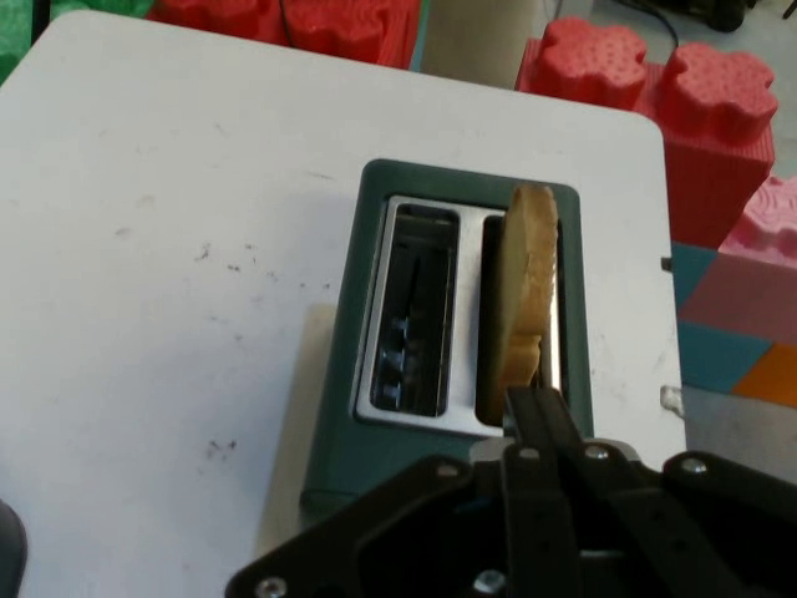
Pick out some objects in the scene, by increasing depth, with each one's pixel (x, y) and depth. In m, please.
- bread slice: [519, 289], 0.330 m
- black plastic object: [13, 537], 0.428 m
- red building block: [712, 110], 0.839 m
- pink building block: [705, 90], 0.846 m
- pink building block: [580, 60], 0.851 m
- pink building block: [766, 229], 0.954 m

